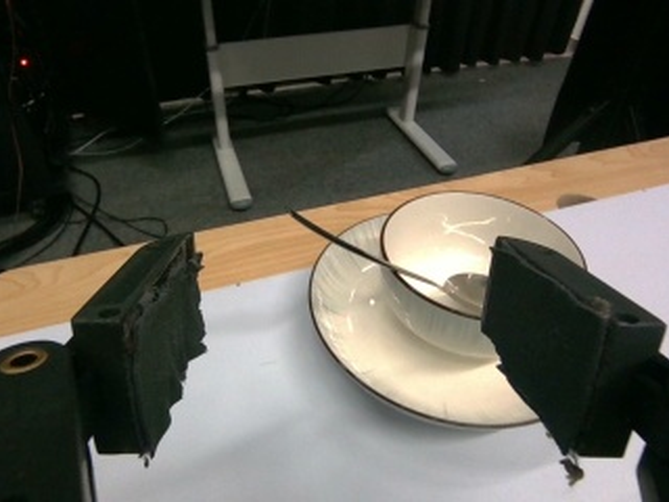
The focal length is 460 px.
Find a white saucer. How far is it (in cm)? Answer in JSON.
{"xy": [450, 388], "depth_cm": 26.8}
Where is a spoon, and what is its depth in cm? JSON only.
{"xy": [463, 287], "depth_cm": 29.3}
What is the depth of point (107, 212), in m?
1.462
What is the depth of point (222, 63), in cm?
154.2
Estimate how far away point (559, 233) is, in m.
0.274
